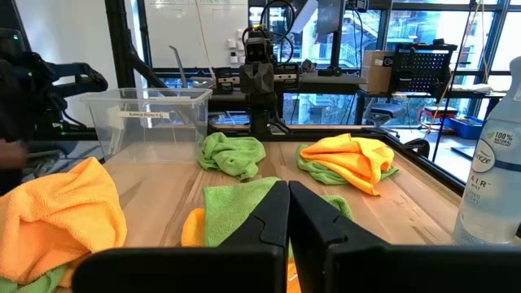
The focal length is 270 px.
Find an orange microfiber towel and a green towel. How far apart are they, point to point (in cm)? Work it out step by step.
Orange microfiber towel: at (62, 218), depth ≈ 28.9 cm
Green towel: at (54, 273), depth ≈ 28.2 cm
Offset in the image plane ≈ 5.8 cm
Depth offset = 28.9 − 28.2 = 0.7 cm
Total distance = √(offset in the image plane² + depth offset²) = √(5.8² + 0.7²) = 5.8 cm
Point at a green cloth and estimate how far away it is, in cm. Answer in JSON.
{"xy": [232, 155], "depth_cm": 56.6}
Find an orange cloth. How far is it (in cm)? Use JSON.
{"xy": [355, 157], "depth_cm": 52.5}
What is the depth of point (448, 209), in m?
0.440
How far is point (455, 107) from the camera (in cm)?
364.6
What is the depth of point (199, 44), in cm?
328.8
